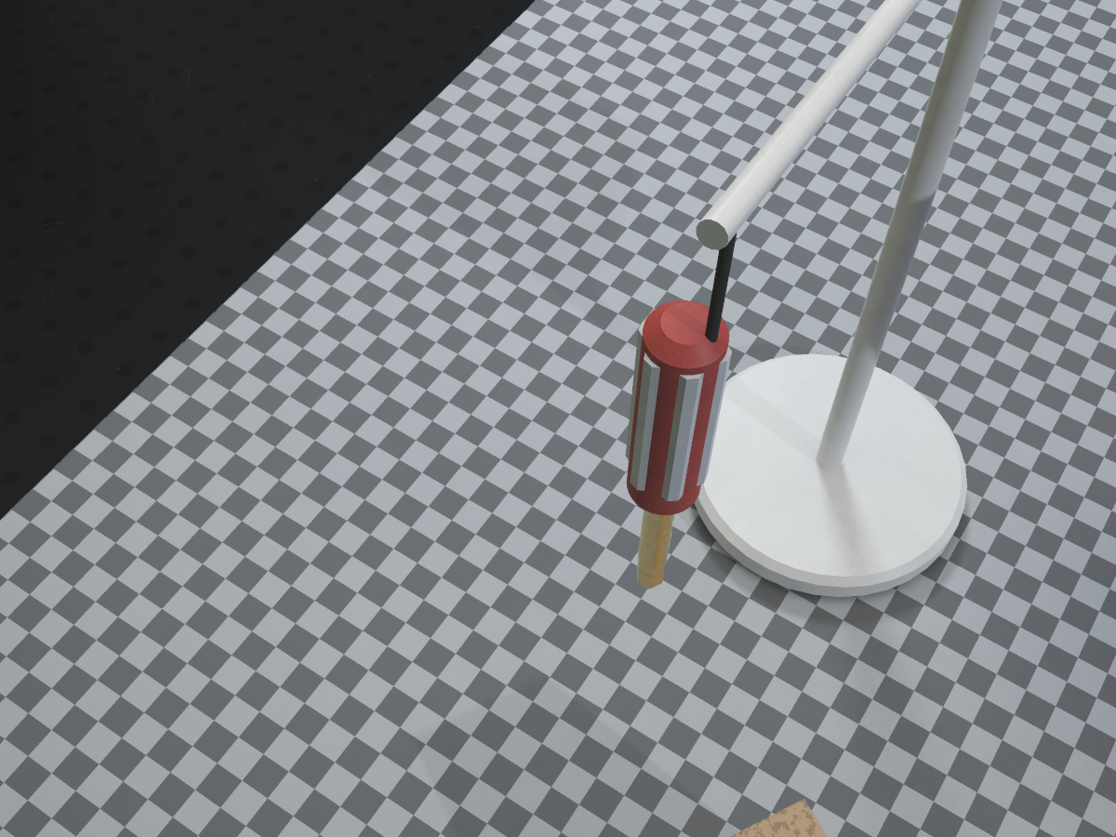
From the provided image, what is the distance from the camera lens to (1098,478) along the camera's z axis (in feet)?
1.816

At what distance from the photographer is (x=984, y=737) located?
48.9 centimetres

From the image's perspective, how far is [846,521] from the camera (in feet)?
1.718

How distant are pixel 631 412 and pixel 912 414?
12.45 inches

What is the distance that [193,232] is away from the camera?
165.7cm

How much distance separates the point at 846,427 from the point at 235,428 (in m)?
0.249

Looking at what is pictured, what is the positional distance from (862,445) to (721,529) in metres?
0.071

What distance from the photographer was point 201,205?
1.683 m

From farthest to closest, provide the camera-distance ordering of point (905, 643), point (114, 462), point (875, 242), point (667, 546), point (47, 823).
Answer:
point (875, 242), point (114, 462), point (905, 643), point (47, 823), point (667, 546)

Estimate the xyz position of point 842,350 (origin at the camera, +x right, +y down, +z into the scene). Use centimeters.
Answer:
(12.5, -3.0, 58.9)

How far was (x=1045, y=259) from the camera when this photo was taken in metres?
0.622

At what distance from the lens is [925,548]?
0.517m

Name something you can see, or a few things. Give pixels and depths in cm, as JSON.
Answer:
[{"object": "screwdriver", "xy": [672, 421], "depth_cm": 25.1}]

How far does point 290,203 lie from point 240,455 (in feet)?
3.897

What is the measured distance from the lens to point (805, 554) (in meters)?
0.515

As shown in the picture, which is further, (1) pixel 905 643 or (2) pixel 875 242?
(2) pixel 875 242

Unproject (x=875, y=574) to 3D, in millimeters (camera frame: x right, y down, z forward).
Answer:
(121, 59, 511)

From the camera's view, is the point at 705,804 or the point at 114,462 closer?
the point at 705,804
